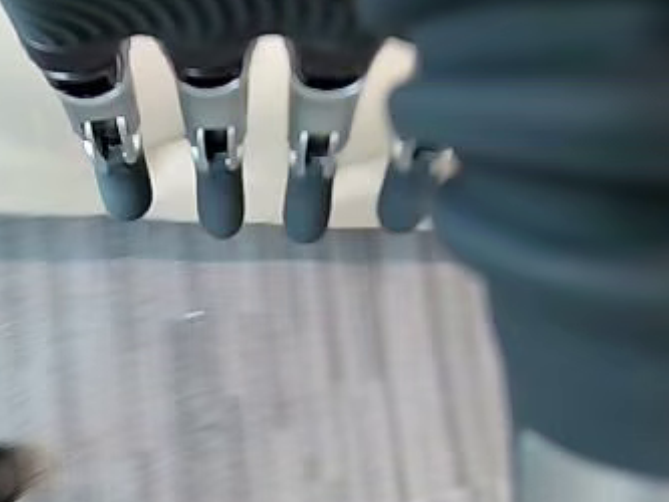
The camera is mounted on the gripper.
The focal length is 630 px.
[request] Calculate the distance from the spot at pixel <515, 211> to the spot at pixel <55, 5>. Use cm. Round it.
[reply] Straight-line distance, the spot at pixel <515, 211> to the spot at pixel <55, 5>: 7 cm.
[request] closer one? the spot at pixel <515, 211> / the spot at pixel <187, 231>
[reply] Weighing the spot at pixel <515, 211> against the spot at pixel <187, 231> for camera distance, the nearer is the spot at pixel <515, 211>.
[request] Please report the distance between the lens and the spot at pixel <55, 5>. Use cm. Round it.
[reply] In this image, the depth of the spot at pixel <55, 5> is roughly 9 cm.
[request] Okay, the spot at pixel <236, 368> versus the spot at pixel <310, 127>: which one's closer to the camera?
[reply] The nearer to the camera, of the spot at pixel <236, 368> and the spot at pixel <310, 127>, is the spot at pixel <310, 127>.
